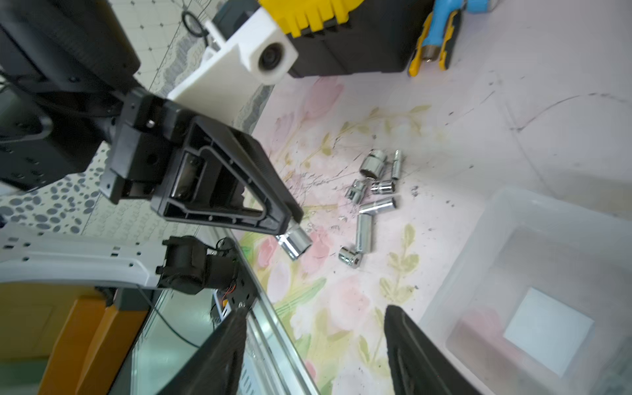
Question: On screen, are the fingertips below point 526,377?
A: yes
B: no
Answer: B

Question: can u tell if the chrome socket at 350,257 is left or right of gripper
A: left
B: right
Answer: B

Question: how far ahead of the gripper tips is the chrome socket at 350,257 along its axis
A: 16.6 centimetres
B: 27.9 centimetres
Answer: A

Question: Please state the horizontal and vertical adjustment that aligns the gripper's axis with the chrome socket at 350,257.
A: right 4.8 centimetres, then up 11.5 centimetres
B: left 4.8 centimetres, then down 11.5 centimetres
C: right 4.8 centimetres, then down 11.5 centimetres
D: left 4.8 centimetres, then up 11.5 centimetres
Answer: C

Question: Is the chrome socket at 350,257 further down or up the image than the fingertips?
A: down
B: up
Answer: B

